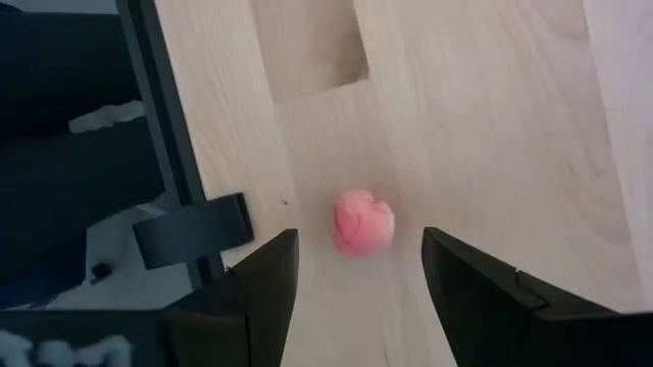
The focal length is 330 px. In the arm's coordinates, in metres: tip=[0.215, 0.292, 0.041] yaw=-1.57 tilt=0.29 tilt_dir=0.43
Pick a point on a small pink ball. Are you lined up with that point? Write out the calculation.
Small pink ball: at (363, 215)
Spot straight below the gripper: (361, 226)
Gap right in the image ≈ 0.001 m
Gap up in the image ≈ 0.004 m
Image right, in the arm's axes = (cos(yaw), sin(yaw)) = (cos(-1.57), sin(-1.57)) = (0.001, -1.000)
Image up, in the arm's axes = (-sin(yaw), cos(yaw)) = (1.000, 0.001)
Move = gap right · image right + gap up · image up = 0.001 · (0.001, -1.000) + 0.004 · (1.000, 0.001) = (0.004, -0.001) m
Target = tip + move = (0.215, 0.292) + (0.004, -0.001) = (0.219, 0.291) m
Length of the move = √(0.004² + (-0.001)²) = 0.004 m
Lined up (within 0.02 m)? 0.004 < 0.02, so yes
